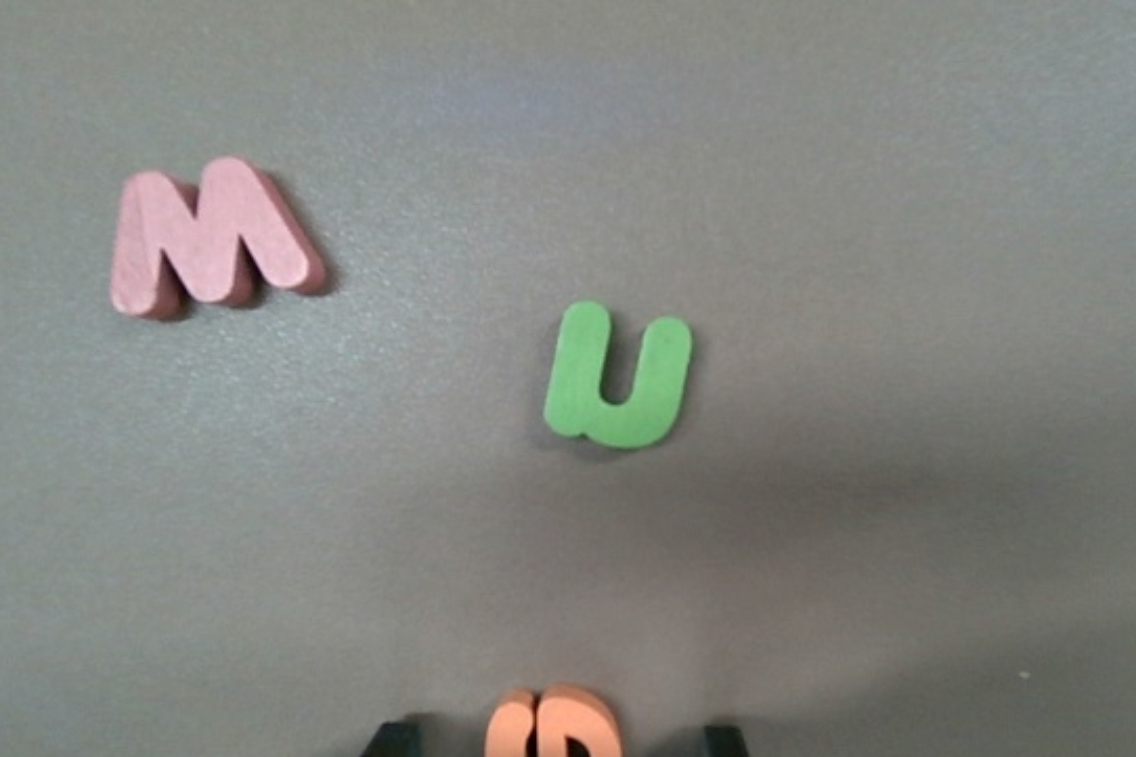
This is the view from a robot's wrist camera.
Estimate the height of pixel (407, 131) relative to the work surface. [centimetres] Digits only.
0.0
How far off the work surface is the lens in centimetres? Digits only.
15.2
